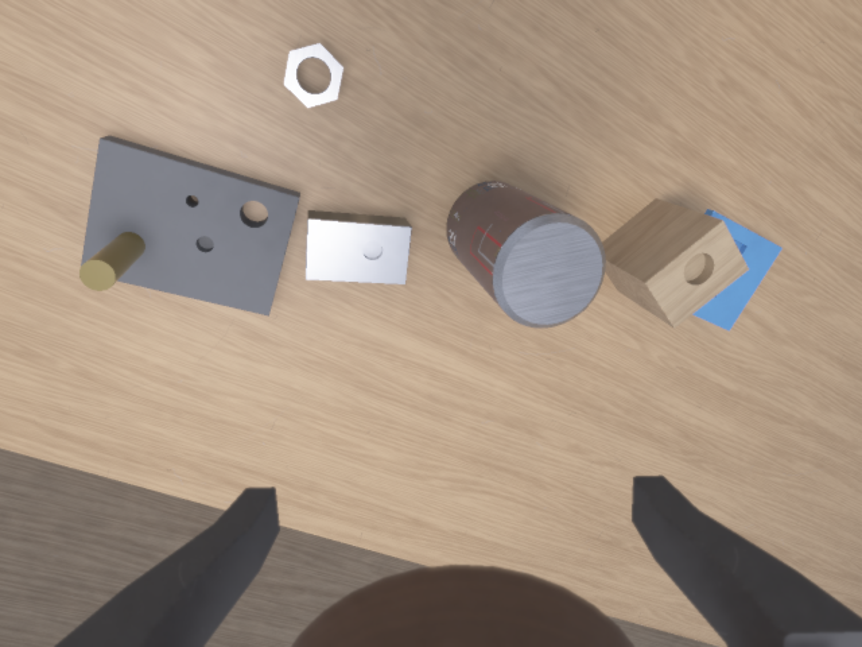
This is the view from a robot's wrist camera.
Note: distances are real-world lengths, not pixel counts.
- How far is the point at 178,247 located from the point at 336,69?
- 14.8 centimetres
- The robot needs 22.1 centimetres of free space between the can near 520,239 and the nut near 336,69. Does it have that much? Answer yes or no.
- no
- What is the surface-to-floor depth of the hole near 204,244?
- 0.9 centimetres
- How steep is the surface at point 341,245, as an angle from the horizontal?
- 0°
